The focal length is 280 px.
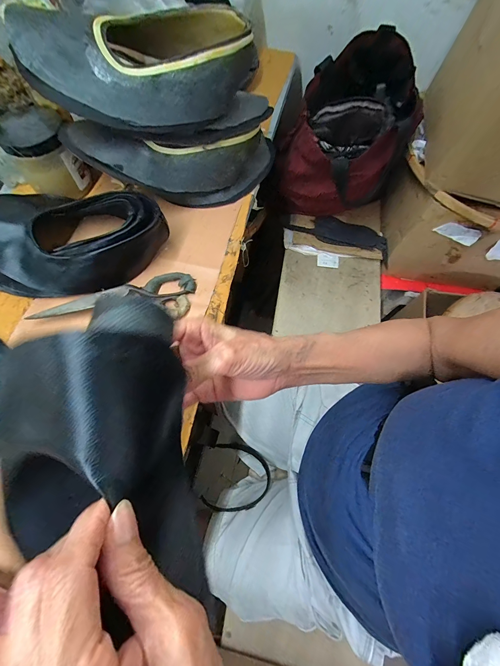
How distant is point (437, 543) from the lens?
181 mm

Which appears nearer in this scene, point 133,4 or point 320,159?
point 133,4

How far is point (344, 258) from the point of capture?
722 millimetres

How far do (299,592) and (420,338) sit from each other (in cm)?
37.0

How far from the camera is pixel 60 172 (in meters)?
0.42

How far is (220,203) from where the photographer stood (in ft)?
1.51

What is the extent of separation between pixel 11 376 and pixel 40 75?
35.0 centimetres

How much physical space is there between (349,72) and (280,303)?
0.52 metres

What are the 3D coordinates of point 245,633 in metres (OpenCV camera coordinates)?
(-0.007, 0.474, 0.442)

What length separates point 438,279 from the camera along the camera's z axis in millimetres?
779

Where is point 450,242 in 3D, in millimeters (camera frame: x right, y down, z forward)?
(462, -208, 646)

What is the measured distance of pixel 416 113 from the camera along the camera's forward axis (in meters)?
0.66

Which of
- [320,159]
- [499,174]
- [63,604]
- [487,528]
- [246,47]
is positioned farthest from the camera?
[499,174]

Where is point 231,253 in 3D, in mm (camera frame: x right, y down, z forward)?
(-28, -121, 428)

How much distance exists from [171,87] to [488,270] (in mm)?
824

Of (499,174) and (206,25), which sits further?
(499,174)

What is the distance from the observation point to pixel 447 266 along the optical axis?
2.388 ft

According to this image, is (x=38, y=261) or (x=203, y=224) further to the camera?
(x=203, y=224)

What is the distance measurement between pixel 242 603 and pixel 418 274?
822mm

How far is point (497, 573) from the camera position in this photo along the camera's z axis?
153mm

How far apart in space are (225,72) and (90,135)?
0.634ft

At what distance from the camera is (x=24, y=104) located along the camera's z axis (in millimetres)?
417

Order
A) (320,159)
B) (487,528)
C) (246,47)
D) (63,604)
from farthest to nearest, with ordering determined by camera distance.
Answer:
(320,159) → (246,47) → (487,528) → (63,604)
